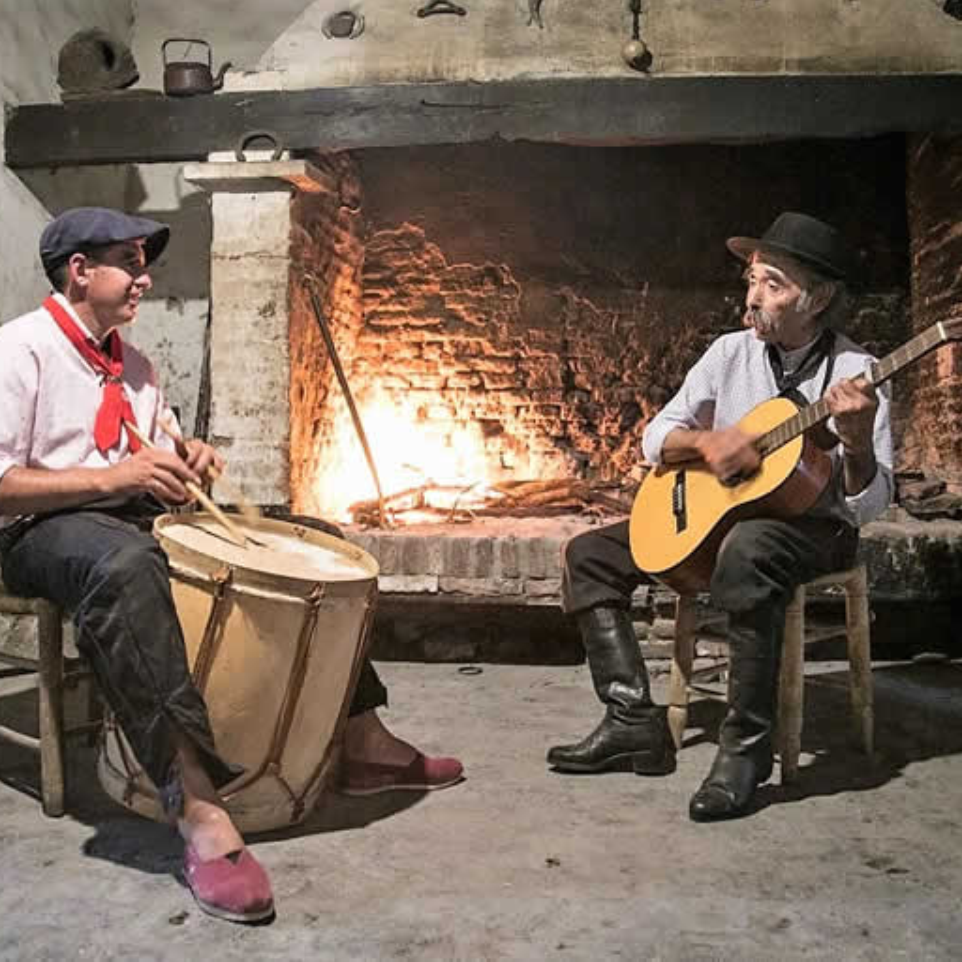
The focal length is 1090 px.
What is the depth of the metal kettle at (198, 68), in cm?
498.4
